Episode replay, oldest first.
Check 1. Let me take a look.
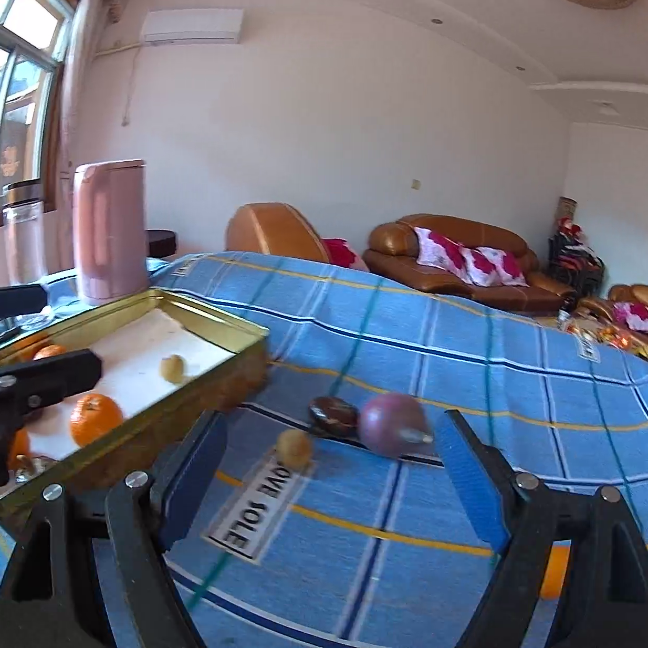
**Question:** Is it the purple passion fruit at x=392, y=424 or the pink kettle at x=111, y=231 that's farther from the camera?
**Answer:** The pink kettle

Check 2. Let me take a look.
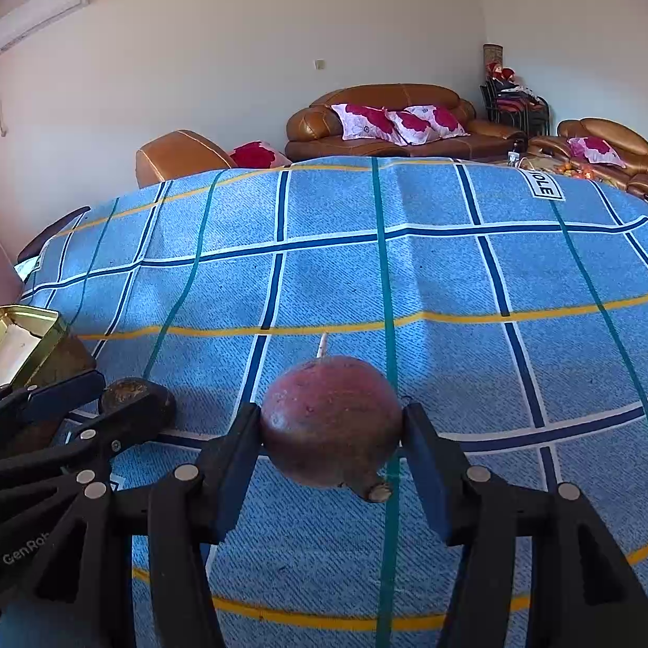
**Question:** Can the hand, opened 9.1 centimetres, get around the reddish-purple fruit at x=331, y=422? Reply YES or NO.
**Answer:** YES

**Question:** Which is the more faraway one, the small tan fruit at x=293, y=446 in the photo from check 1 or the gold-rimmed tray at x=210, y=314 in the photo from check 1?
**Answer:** The gold-rimmed tray

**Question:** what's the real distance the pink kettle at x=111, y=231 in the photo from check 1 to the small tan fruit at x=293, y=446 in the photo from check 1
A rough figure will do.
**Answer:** 41 centimetres

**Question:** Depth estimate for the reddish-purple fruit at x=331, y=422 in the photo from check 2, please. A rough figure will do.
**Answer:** 9 centimetres

